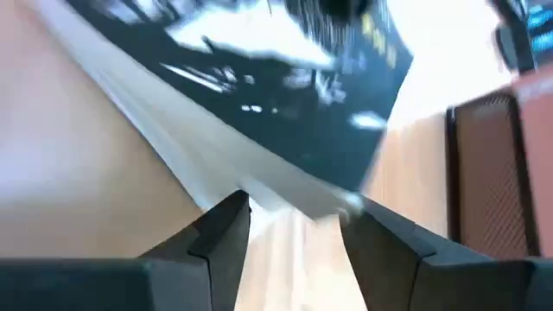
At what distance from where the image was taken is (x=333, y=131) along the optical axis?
0.18 m

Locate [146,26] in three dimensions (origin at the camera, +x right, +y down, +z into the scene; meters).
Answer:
(-0.055, -0.054, 0.118)

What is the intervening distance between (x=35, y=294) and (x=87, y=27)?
0.11m

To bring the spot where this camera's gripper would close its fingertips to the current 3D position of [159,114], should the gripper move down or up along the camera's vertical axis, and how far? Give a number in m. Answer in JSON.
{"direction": "up", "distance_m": 0.035}

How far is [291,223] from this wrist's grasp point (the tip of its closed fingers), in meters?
0.04

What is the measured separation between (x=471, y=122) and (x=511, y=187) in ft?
0.23

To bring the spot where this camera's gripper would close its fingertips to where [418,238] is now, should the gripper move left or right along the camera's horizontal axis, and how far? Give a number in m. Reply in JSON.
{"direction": "right", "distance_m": 0.024}

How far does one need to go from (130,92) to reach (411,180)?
211 mm

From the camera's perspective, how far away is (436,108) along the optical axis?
0.28 meters

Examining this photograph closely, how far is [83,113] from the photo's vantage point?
10.2 cm

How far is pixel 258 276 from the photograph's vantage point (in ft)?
0.43

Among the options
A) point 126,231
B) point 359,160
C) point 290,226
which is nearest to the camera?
point 126,231

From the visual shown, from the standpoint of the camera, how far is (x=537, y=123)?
209mm

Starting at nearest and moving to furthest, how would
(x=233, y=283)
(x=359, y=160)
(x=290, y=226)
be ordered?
(x=233, y=283) < (x=290, y=226) < (x=359, y=160)

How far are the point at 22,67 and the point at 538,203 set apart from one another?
0.964ft

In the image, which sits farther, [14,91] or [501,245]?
[501,245]

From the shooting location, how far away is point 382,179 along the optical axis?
205 mm

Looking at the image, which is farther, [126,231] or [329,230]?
[329,230]

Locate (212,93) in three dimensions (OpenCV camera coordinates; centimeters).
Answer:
(-2.9, -2.8, 13.1)

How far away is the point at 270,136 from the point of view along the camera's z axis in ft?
0.48

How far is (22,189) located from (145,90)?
2.08 inches

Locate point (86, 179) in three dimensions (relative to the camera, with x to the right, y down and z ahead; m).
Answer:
(-0.067, 0.009, 0.099)

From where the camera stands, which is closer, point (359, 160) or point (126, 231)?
point (126, 231)

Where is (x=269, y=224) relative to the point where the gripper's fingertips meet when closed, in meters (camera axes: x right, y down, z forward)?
(-0.014, 0.016, 0.031)

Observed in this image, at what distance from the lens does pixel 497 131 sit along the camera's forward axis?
0.763 feet

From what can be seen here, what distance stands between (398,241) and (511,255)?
0.20 metres

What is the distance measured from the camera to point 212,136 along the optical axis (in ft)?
0.42
